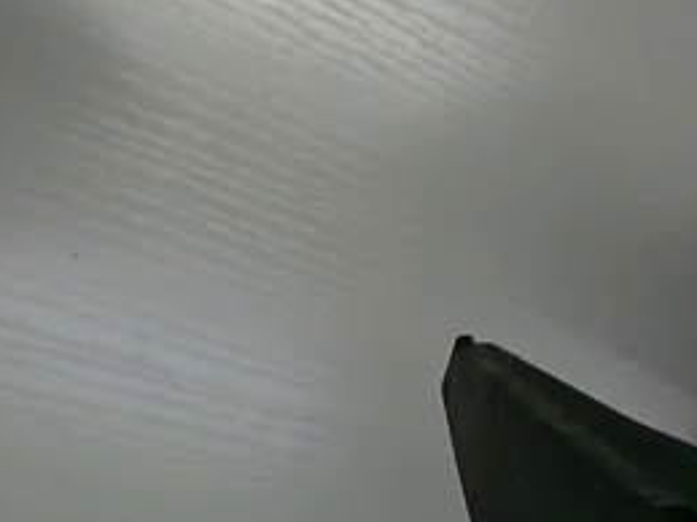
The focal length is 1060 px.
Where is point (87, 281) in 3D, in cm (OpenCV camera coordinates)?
(-6.0, 0.5, 23.8)

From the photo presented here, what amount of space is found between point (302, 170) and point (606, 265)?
3.88 inches

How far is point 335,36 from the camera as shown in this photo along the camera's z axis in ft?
0.778

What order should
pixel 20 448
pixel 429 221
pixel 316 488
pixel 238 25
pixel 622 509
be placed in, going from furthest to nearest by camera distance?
pixel 316 488 → pixel 429 221 → pixel 20 448 → pixel 238 25 → pixel 622 509

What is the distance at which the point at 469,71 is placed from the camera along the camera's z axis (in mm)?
256

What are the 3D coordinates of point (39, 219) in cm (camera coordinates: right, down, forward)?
(-6.8, -0.9, 22.6)

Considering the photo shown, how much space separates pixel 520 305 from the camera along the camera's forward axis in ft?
0.971

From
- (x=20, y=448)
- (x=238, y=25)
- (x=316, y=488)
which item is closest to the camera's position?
(x=238, y=25)

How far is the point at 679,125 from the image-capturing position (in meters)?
0.290

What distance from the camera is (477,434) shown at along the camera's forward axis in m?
0.139

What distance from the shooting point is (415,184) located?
0.264 m

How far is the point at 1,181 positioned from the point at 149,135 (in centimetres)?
3.4

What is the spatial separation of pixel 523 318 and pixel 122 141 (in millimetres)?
127

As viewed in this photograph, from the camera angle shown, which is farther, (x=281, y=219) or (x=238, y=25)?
(x=281, y=219)

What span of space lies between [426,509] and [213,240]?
0.384ft

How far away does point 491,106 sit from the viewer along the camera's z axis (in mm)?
263

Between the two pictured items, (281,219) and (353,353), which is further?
(353,353)

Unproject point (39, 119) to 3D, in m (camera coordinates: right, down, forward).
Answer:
(-0.066, -0.030, 0.217)

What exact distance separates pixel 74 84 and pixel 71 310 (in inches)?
2.15

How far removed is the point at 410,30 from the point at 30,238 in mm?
98

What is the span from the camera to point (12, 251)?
22.7 centimetres

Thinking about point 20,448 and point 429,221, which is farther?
point 429,221

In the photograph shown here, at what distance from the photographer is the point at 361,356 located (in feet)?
0.923
